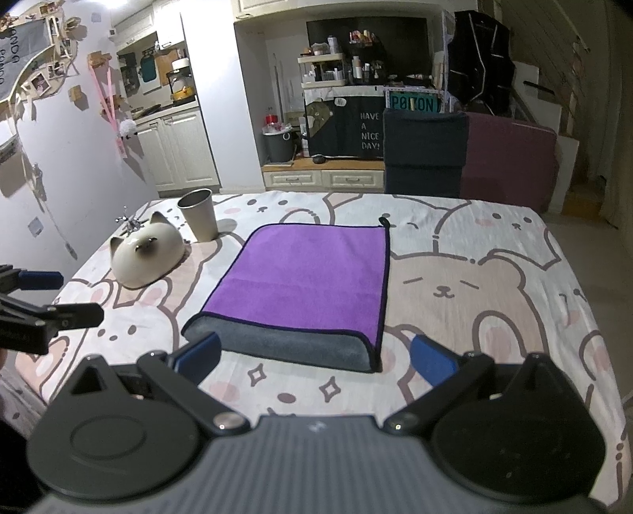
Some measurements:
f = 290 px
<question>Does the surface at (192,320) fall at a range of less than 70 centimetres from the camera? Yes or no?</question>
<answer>Yes</answer>
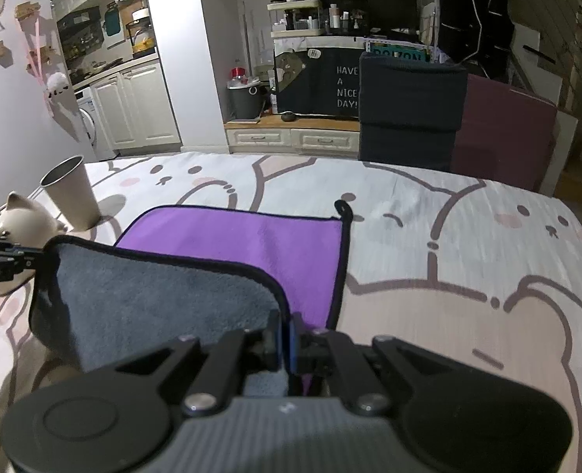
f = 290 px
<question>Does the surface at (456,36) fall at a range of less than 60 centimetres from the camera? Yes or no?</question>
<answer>No</answer>
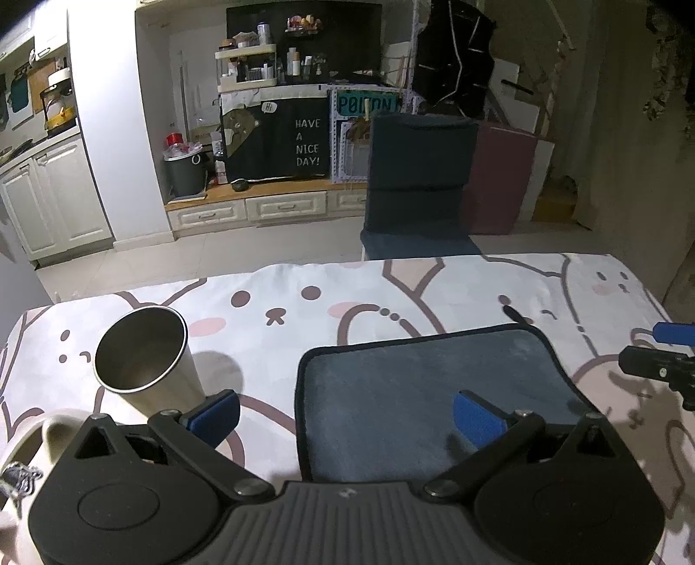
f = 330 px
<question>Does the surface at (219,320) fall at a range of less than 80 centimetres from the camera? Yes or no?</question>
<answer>Yes</answer>
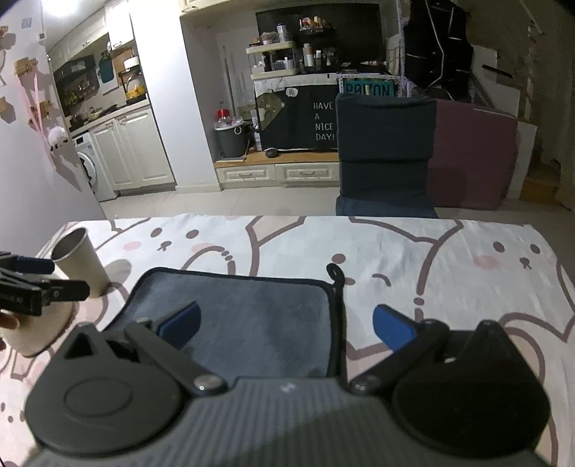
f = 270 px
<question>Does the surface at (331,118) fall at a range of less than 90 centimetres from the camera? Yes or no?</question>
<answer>No</answer>
